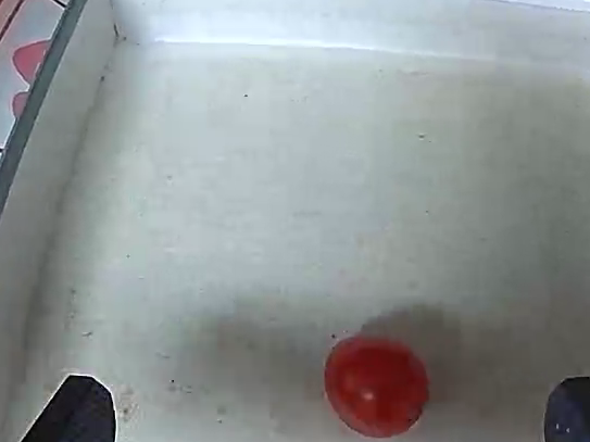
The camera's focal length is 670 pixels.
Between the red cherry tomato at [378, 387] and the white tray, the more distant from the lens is the white tray.
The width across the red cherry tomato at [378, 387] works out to 0.02 metres.
